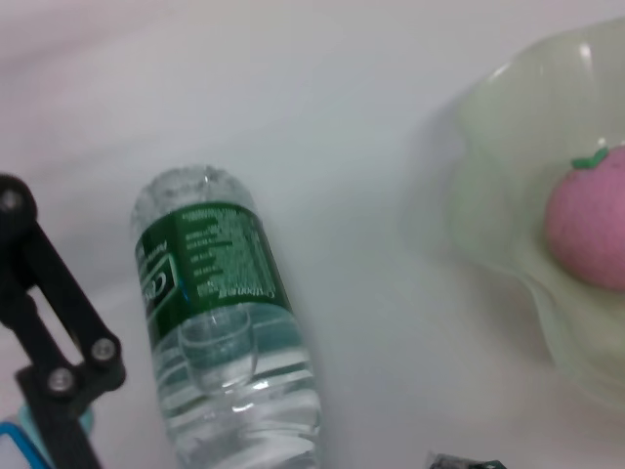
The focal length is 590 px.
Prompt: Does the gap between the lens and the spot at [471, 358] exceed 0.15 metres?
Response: Yes

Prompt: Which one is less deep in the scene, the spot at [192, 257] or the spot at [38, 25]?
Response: Closer: the spot at [192, 257]

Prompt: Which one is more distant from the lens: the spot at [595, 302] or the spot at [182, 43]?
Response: The farther one is the spot at [182, 43].

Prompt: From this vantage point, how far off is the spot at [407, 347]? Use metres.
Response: The spot at [407, 347] sits about 0.268 metres away.

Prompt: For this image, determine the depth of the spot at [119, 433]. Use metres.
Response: Looks like 0.257 metres.

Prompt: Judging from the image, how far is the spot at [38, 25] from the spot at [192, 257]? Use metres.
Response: ~0.310 metres

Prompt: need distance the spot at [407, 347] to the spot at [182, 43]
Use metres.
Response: Close to 0.272 metres.

